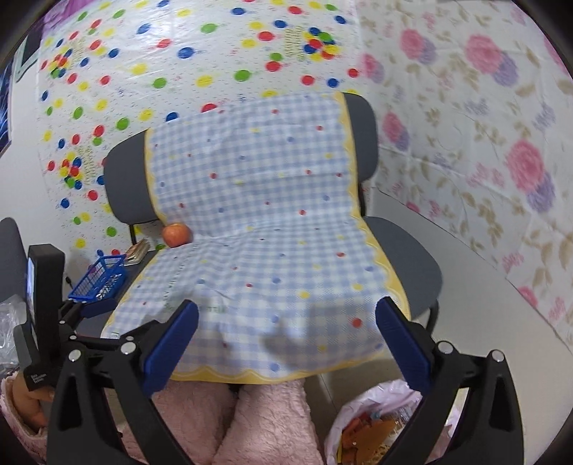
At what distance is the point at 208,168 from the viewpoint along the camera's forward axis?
52.8 centimetres

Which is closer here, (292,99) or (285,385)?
(285,385)

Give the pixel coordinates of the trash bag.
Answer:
[372, 425]

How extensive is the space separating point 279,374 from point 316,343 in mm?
82

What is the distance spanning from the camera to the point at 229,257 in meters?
0.475

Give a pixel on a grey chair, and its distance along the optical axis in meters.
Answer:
(404, 250), 0.406 meters

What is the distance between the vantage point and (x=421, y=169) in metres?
0.577

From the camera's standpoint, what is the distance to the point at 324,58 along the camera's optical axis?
571 mm

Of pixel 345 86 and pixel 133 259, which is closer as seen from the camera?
pixel 133 259

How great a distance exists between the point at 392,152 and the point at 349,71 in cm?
35.2

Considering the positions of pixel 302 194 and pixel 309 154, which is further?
pixel 302 194

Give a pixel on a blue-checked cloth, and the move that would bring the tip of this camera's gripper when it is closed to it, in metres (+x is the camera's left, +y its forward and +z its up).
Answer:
(258, 229), offset (0.076, 0.465, 0.069)

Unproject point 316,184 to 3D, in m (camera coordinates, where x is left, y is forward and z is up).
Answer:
(-0.080, 0.569, 0.153)

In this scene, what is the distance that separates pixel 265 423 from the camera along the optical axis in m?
0.269

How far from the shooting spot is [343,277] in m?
0.380

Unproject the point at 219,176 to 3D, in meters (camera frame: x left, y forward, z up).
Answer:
(0.173, 0.542, 0.170)

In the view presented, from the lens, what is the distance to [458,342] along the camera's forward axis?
51.7cm

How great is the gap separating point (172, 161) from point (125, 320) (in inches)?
16.55

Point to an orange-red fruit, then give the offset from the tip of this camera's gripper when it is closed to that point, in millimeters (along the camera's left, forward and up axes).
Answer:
(176, 235), offset (305, 434, 54)

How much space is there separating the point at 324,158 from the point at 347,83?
1.300 feet

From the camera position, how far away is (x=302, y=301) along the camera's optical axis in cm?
34.2
